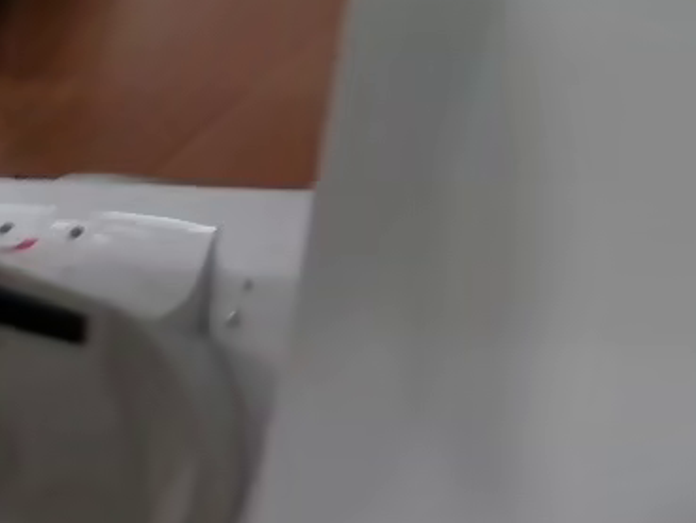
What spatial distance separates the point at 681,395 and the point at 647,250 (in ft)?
0.163

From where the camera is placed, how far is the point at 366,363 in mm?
400

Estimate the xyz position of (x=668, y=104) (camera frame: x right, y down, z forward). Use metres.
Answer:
(0.110, -0.054, 0.389)

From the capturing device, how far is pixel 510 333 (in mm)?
387

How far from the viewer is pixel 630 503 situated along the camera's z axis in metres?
0.364

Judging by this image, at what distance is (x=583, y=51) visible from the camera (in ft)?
1.317

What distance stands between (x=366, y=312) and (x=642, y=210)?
0.333ft

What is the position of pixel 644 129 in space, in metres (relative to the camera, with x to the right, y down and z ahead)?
(0.101, -0.045, 0.389)

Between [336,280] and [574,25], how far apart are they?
0.124 m

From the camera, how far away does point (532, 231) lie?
0.393 meters

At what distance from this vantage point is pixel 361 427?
0.396 meters

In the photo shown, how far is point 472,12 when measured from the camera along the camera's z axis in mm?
418

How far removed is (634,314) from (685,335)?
0.058 ft

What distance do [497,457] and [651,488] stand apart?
51mm

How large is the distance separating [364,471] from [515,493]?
0.172 ft

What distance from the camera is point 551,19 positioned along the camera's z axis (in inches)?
16.02

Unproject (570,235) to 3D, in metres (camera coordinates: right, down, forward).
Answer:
(0.076, -0.009, 0.389)

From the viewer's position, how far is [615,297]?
380 millimetres
